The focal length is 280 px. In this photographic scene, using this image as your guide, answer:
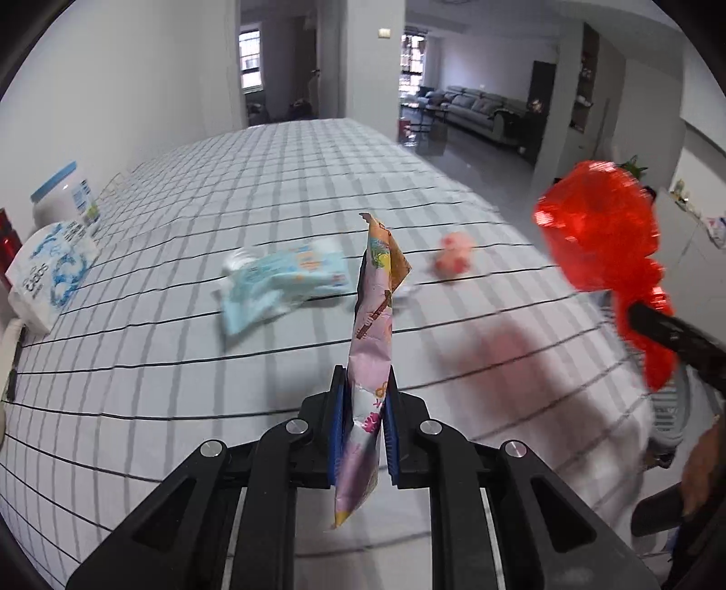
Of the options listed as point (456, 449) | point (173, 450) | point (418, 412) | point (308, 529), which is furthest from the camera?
point (173, 450)

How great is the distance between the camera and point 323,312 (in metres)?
0.22

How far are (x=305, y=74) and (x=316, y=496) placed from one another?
19.670 ft

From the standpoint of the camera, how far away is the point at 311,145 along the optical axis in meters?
0.56

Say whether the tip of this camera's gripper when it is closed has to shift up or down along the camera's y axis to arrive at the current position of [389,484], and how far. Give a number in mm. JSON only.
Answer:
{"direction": "down", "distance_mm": 67}

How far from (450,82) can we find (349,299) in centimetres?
713.9

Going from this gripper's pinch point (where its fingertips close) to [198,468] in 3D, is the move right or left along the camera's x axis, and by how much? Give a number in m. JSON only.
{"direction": "left", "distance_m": 0.043}

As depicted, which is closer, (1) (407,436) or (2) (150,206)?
(1) (407,436)

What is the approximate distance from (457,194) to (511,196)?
7.788 ft

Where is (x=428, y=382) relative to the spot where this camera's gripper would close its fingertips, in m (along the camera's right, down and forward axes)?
(0.045, 0.018, 0.049)

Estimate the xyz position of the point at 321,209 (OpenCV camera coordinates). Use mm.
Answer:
(-52, -119, 337)

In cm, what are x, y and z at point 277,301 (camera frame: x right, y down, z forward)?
(-6.5, -0.2, 20.4)

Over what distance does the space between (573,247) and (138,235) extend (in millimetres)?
508

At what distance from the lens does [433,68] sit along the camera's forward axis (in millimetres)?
4762

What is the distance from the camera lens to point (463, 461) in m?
0.06

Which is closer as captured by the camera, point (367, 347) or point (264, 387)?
point (367, 347)

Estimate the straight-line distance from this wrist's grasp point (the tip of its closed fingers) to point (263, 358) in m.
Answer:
0.09

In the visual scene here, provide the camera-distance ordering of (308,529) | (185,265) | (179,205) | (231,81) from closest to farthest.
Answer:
(308,529), (185,265), (179,205), (231,81)

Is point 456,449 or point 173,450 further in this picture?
point 173,450

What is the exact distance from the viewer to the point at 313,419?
0.09 metres

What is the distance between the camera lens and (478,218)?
1.094 feet

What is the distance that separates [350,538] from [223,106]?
7.424ft

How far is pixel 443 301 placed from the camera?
232 mm

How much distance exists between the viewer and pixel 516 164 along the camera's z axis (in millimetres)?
3081

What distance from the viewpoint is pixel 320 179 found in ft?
1.34

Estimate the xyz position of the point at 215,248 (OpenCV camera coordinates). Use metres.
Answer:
(-0.166, -0.063, 0.280)

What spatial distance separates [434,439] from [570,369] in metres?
0.19
